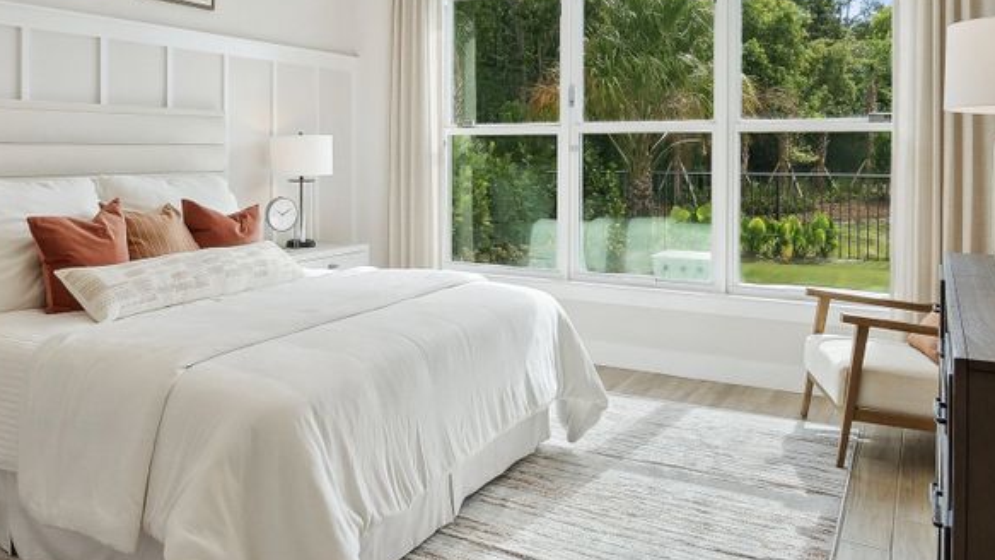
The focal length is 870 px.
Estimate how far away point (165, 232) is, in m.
3.352
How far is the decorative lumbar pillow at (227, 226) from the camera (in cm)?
369.7
